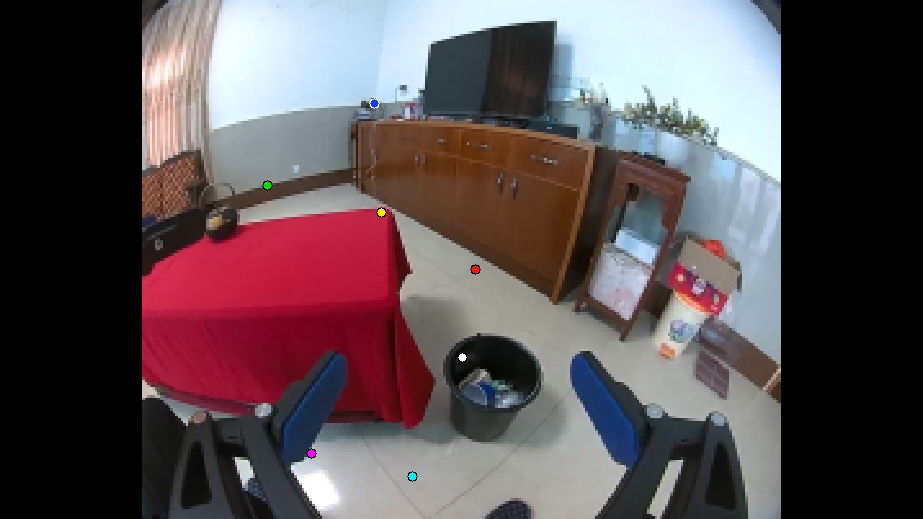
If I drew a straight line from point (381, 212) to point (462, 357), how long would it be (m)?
0.531 m
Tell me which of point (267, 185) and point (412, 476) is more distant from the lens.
Point (267, 185)
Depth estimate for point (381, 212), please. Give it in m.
0.860 m
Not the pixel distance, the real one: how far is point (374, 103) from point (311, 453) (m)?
3.104 m
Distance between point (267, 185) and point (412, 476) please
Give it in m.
3.075 m
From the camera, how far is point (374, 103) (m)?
2.526 m
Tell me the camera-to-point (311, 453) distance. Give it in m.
0.505 m
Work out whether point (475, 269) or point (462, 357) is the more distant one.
Point (475, 269)
